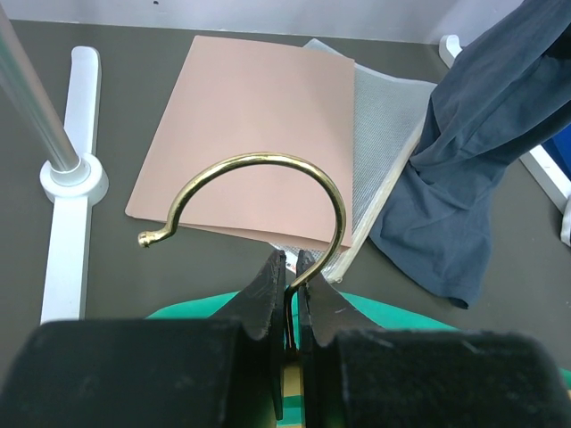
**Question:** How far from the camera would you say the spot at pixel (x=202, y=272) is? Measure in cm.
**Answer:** 35.2 cm.

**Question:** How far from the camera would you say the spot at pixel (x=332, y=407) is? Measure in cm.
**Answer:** 3.7 cm.

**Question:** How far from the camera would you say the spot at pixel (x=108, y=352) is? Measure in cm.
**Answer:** 3.3 cm.

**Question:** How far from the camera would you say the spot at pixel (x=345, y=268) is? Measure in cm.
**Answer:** 37.5 cm.

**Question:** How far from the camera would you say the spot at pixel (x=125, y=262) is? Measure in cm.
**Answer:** 34.2 cm.

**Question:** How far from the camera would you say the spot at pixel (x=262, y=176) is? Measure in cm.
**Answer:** 39.5 cm.

